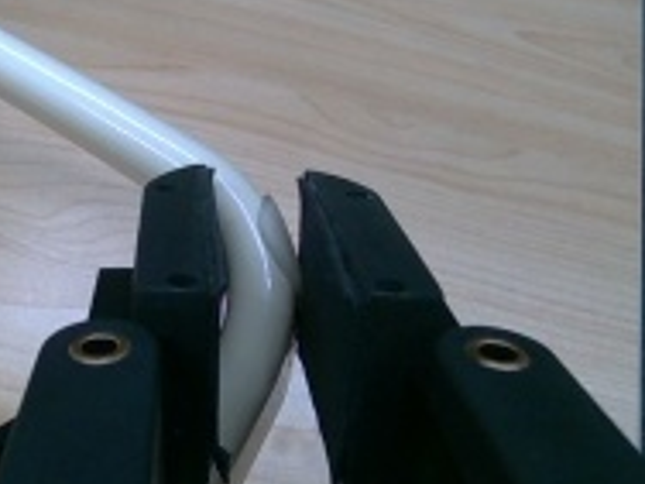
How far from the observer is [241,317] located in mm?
93

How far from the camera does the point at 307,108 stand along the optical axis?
0.889 ft

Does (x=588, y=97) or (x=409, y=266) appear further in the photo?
(x=588, y=97)

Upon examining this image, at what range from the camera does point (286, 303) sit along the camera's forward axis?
0.096 m

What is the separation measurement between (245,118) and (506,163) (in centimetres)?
9.1

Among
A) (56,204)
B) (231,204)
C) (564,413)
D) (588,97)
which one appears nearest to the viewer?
(564,413)

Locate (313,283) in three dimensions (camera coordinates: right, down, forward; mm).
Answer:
(-1, 5, 92)

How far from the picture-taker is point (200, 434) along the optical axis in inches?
3.04

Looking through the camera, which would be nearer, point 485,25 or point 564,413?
point 564,413

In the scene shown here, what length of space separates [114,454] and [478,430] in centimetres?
2.9

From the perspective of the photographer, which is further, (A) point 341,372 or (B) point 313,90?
(B) point 313,90

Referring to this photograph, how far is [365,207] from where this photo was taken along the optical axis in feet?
0.304

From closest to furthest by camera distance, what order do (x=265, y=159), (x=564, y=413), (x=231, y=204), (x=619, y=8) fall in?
(x=564, y=413) → (x=231, y=204) → (x=265, y=159) → (x=619, y=8)

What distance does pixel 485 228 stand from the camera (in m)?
0.252

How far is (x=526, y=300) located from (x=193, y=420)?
0.179m

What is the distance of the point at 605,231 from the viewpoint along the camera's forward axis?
25.8cm

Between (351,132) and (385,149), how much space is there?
0.013 metres

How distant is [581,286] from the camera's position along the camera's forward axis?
24.5 cm

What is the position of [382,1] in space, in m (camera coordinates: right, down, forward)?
(0.024, -0.099, 0.307)

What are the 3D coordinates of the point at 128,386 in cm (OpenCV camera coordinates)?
(-1.7, 1.2, 6.4)

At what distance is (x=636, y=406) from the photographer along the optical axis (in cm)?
22.6

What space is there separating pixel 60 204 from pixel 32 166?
0.76 inches

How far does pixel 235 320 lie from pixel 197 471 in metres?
0.020
